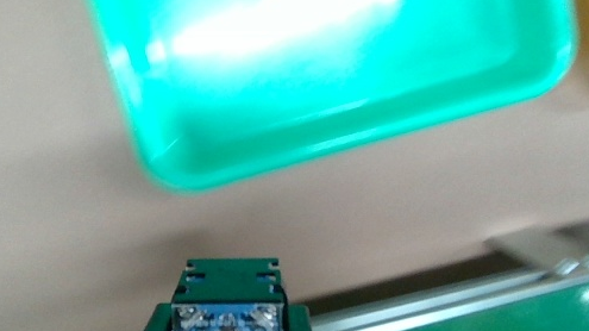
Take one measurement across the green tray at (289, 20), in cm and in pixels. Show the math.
True size: about 26.3 cm
Edges: (101, 33), (574, 33)
Size in the image = 574 - 101 = 473 px
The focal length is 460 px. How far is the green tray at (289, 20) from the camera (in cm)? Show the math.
Distance from the camera = focal length * true size / size in the image = 460 * 26.3 / 473 = 25.6 cm
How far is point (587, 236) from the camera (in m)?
0.30
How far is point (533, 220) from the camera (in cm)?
30.1
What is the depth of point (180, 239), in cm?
29.2
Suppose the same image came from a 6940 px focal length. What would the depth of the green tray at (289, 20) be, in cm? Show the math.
Distance from the camera = focal length * true size / size in the image = 6940 * 26.3 / 473 = 385.9 cm
